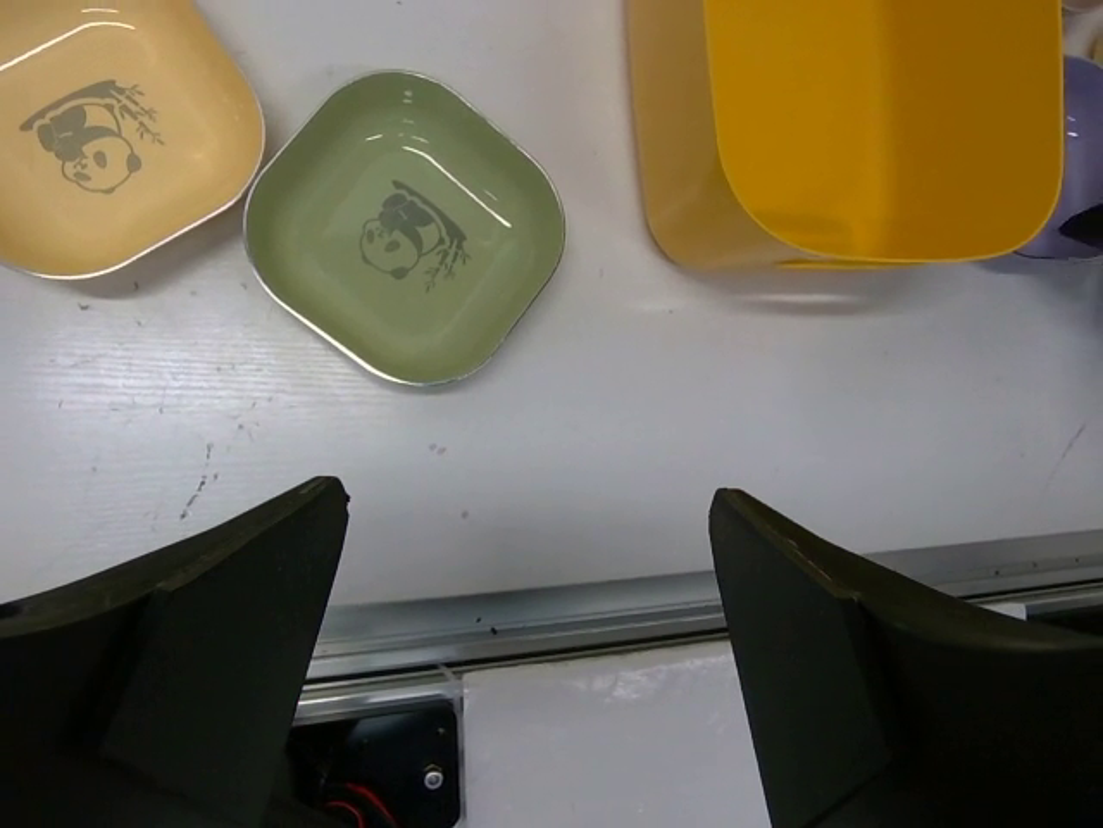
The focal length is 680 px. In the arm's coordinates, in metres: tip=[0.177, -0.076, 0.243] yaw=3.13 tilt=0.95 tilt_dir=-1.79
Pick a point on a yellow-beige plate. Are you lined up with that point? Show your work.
Yellow-beige plate: pixel (131, 125)
Going straight down, the gripper lands at: (422, 465)
Gap right in the image: about -0.149 m
Gap up in the image: about 0.171 m
Image right, in the arm's axes = (cos(yaw), sin(yaw)) = (cos(3.13), sin(3.13)) = (-1.000, 0.012)
Image up, in the arm's axes = (-sin(yaw), cos(yaw)) = (-0.012, -1.000)
Move = gap right * image right + gap up * image up = -0.149 * (-1.000, 0.012) + 0.171 * (-0.012, -1.000) = (0.147, -0.173) m
New position = tip + move = (0.177, -0.076) + (0.147, -0.173) = (0.324, -0.249) m
Distance to move = sqrt(0.147^2 + (-0.173)^2) = 0.227 m
Lined up (within 0.02 m)? 0.227 >= 0.02, so no
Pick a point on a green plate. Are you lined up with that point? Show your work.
Green plate: pixel (407, 232)
Going straight down, the gripper lands at: (422, 465)
Gap right in the image: about -0.011 m
Gap up in the image: about 0.129 m
Image right, in the arm's axes = (cos(yaw), sin(yaw)) = (cos(3.13), sin(3.13)) = (-1.000, 0.012)
Image up, in the arm's axes = (-sin(yaw), cos(yaw)) = (-0.012, -1.000)
Move = gap right * image right + gap up * image up = -0.011 * (-1.000, 0.012) + 0.129 * (-0.012, -1.000) = (0.009, -0.129) m
New position = tip + move = (0.177, -0.076) + (0.009, -0.129) = (0.186, -0.205) m
Distance to move = sqrt(0.009^2 + (-0.129)^2) = 0.129 m
Lined up (within 0.02 m)? 0.129 >= 0.02, so no
